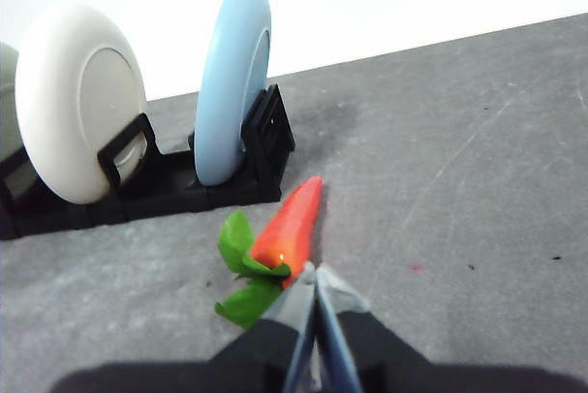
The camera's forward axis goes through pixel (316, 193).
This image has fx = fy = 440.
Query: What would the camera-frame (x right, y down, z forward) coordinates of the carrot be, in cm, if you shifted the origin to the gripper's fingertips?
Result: -2.3, 0.9, 17.6
